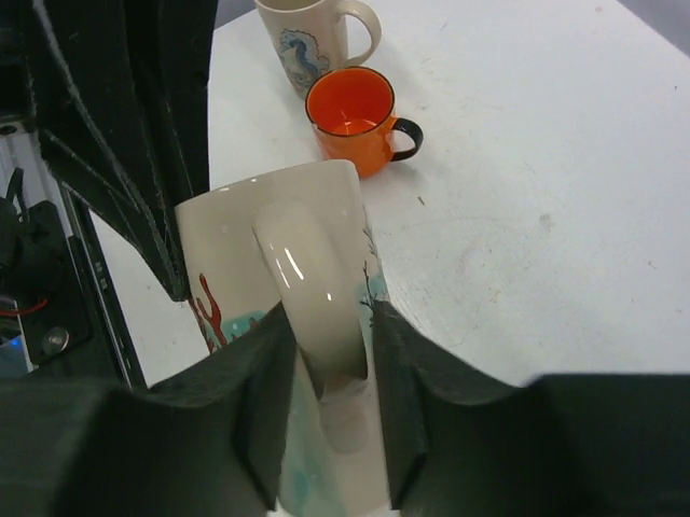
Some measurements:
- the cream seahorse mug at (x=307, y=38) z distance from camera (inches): 16.8
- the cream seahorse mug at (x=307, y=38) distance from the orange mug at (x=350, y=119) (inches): 4.0
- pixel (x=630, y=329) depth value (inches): 15.2
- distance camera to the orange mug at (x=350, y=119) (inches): 19.5
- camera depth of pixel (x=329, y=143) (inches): 16.5
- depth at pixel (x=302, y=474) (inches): 6.2
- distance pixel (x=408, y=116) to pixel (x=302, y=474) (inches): 17.0
